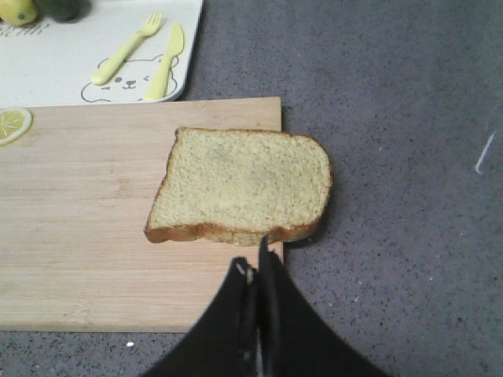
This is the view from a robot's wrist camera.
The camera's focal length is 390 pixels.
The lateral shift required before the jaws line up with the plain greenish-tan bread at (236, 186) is 1.4 cm to the left.
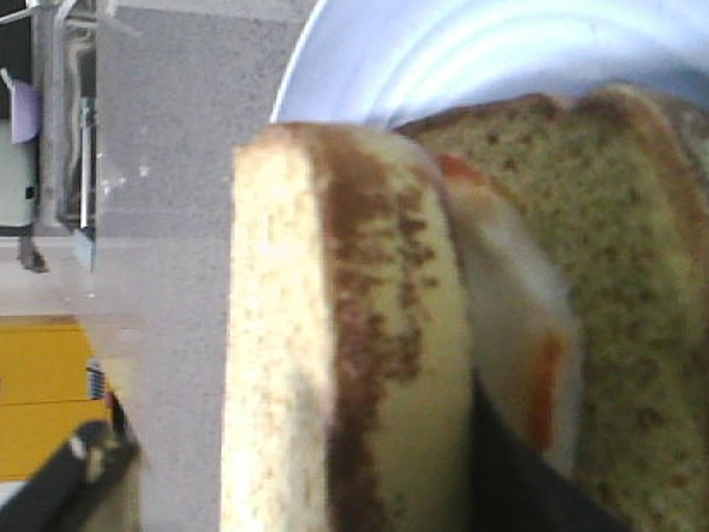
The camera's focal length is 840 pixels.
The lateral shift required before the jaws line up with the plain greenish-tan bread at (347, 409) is 0.6 cm to the right.
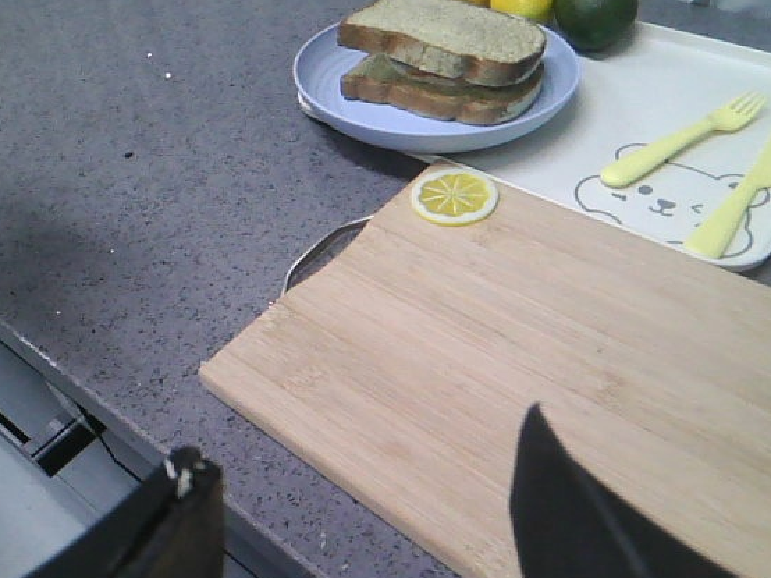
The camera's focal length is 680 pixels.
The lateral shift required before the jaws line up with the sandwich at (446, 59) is 6.4 cm to the right.
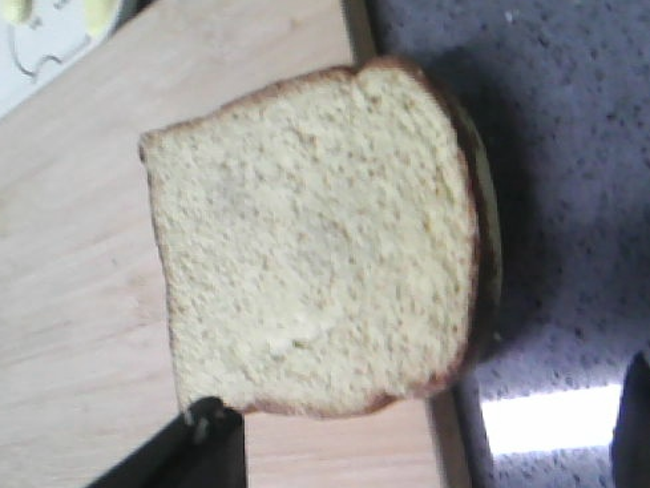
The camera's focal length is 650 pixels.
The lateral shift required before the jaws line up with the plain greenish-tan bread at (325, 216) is 3.2 cm to the left.
